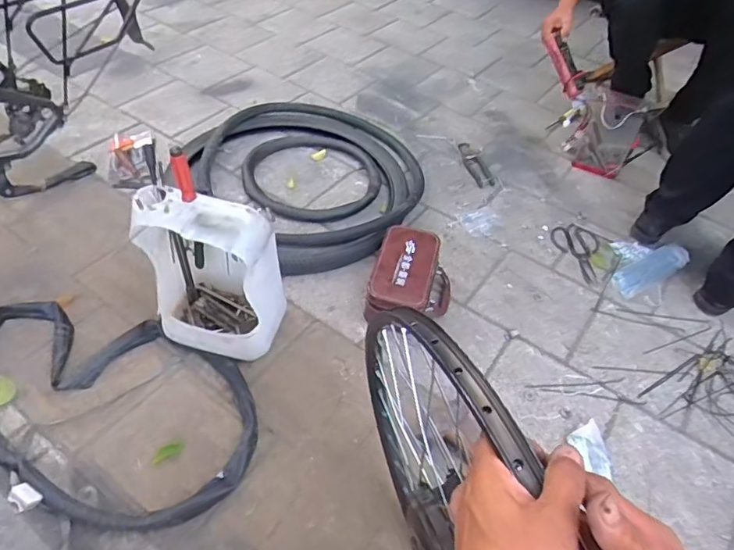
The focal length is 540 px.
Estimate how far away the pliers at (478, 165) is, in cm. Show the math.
Edge pixels: (461, 142), (489, 186)
True size parallel to the image plane ≈ 15.3 cm
Apparent size = √((489 - 461)² + (186 - 142)²) = 52 px
Depth = focal length × true size / apparent size = 540 × 15.3 / 52 = 158.9 cm
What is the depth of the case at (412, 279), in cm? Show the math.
Edge pixels: (435, 234), (366, 320)
True size parallel to the image plane ≈ 24.6 cm
Apparent size = √((435 - 366)² + (320 - 234)²) = 110 px
Depth = focal length × true size / apparent size = 540 × 24.6 / 110 = 120.8 cm
